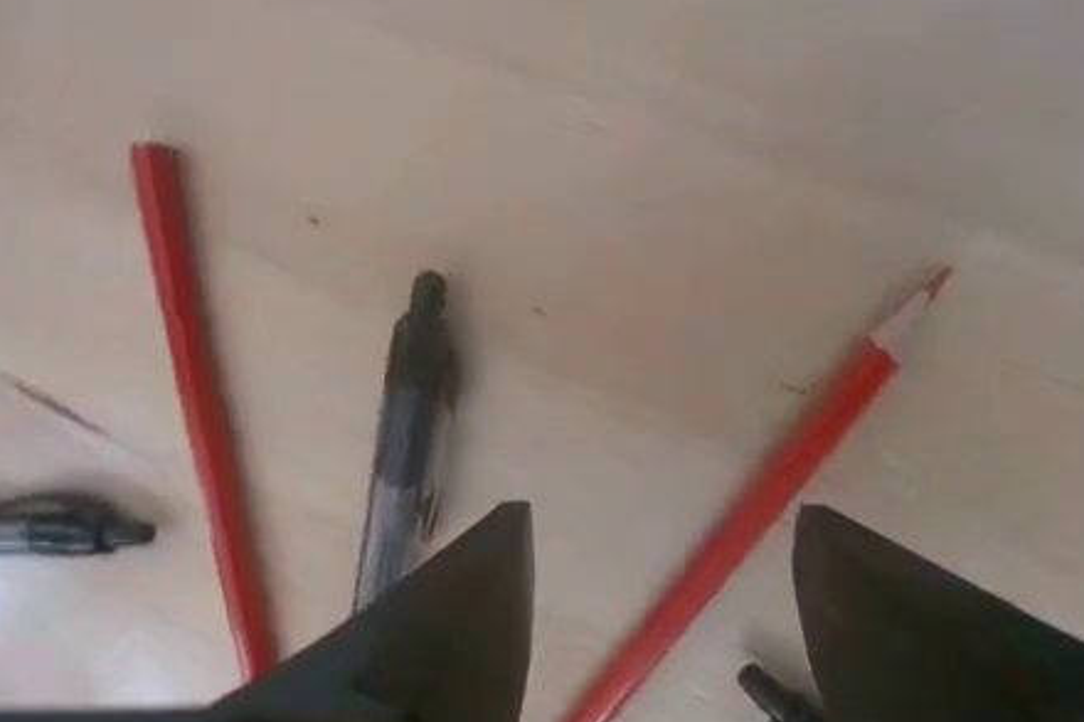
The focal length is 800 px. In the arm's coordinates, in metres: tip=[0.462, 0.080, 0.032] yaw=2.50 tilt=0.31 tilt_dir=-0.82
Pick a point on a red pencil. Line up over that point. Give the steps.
Red pencil: pixel (772, 486)
Spot straight below the gripper: (723, 441)
Gap right in the picture ≈ 0.009 m
Gap up in the picture ≈ -0.007 m
Picture right, in the arm's axes = (cos(yaw), sin(yaw)) = (cos(2.50), sin(2.50)) = (-0.801, 0.598)
Picture up, in the arm's axes = (-sin(yaw), cos(yaw)) = (-0.598, -0.801)
Move = gap right * picture right + gap up * picture up = 0.009 * (-0.801, 0.598) + (-0.007) * (-0.598, -0.801) = (-0.003, 0.011) m
Goal = tip + move = (0.462, 0.080) + (-0.003, 0.011) = (0.459, 0.091) m
Distance to move = sqrt((-0.003)^2 + 0.011^2) = 0.011 m
Lined up before moving (within 0.02 m)? 0.011 < 0.02, so yes
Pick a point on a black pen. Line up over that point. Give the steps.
Black pen: pixel (422, 363)
Spot straight below the gripper: (723, 441)
Gap right in the picture ≈ -0.055 m
Gap up in the picture ≈ 0.013 m
Picture right, in the arm's axes = (cos(yaw), sin(yaw)) = (cos(2.50), sin(2.50)) = (-0.801, 0.598)
Picture up, in the arm's axes = (-sin(yaw), cos(yaw)) = (-0.598, -0.801)
Move = gap right * picture right + gap up * picture up = -0.055 * (-0.801, 0.598) + 0.013 * (-0.598, -0.801) = (0.036, -0.043) m
Goal = tip + move = (0.462, 0.080) + (0.036, -0.043) = (0.498, 0.037) m
Distance to move = sqrt(0.036^2 + (-0.043)^2) = 0.056 m
Lined up before moving (within 0.02 m)? 0.056 >= 0.02, so no
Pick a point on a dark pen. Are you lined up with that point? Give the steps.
Dark pen: pixel (67, 526)
Spot straight below the gripper: (723, 441)
Gap right in the picture ≈ -0.147 m
Gap up in the picture ≈ -0.032 m
Picture right, in the arm's axes = (cos(yaw), sin(yaw)) = (cos(2.50), sin(2.50)) = (-0.801, 0.598)
Picture up, in the arm's axes = (-sin(yaw), cos(yaw)) = (-0.598, -0.801)
Move = gap right * picture right + gap up * picture up = -0.147 * (-0.801, 0.598) + (-0.032) * (-0.598, -0.801) = (0.137, -0.062) m
Goal = tip + move = (0.462, 0.080) + (0.137, -0.062) = (0.599, 0.018) m
Distance to move = sqrt(0.137^2 + (-0.062)^2) = 0.150 m
Lined up (within 0.02 m)? 0.150 >= 0.02, so no
